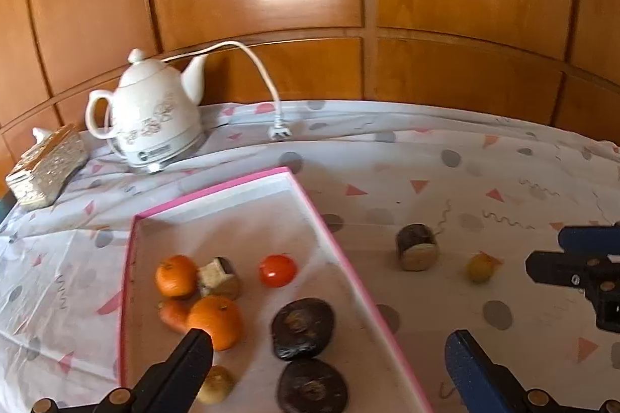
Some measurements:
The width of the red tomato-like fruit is 3.2 cm.
